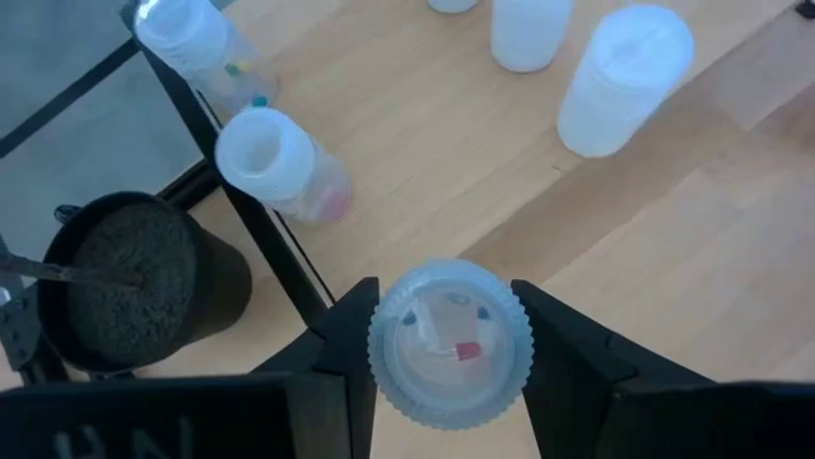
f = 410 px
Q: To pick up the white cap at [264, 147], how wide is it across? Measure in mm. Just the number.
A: 35
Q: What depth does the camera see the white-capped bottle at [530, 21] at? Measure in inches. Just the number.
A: 6.4
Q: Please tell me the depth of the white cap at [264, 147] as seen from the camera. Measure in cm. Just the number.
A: 14.9
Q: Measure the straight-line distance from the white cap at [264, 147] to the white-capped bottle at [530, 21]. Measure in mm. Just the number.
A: 115
